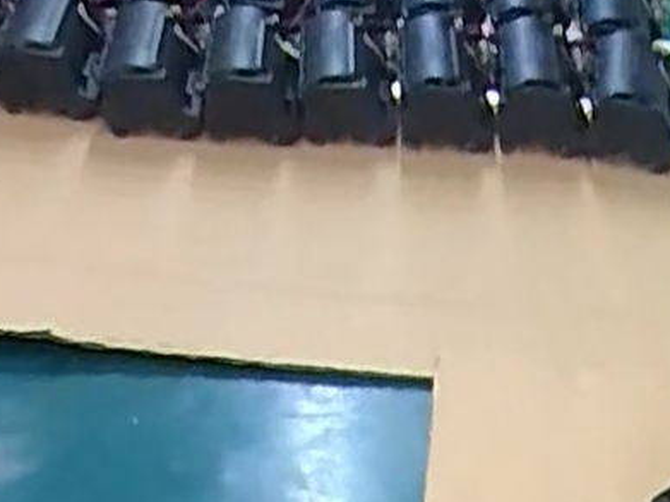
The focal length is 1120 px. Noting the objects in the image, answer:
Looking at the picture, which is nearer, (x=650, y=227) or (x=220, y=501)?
(x=220, y=501)

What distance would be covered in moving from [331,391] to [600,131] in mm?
189

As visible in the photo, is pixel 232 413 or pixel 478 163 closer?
pixel 232 413

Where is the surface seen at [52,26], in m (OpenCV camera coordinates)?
(-0.128, -0.102, 0.510)

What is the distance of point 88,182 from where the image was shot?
1.777 ft

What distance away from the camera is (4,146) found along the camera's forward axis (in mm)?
550

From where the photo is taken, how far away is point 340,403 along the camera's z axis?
44.0 cm

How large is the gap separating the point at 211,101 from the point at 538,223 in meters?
0.164

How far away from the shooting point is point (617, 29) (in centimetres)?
55.3

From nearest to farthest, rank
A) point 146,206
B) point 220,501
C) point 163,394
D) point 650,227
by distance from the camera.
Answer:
1. point 220,501
2. point 163,394
3. point 650,227
4. point 146,206

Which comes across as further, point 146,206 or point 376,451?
point 146,206

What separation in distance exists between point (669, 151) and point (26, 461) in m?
0.317

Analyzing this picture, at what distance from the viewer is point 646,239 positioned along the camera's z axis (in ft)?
1.629

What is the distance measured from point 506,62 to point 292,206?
0.125m

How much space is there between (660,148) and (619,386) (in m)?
0.174

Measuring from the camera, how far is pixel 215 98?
1.737 ft

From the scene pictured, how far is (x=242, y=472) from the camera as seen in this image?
413mm

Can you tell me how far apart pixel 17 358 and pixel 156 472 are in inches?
3.39

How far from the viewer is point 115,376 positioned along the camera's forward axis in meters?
0.454

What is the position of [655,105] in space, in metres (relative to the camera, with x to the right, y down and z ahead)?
(0.150, -0.068, 0.519)

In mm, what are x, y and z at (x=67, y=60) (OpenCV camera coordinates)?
(-129, -92, 542)

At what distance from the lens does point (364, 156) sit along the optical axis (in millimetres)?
547

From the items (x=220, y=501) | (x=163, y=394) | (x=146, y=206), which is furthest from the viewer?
(x=146, y=206)
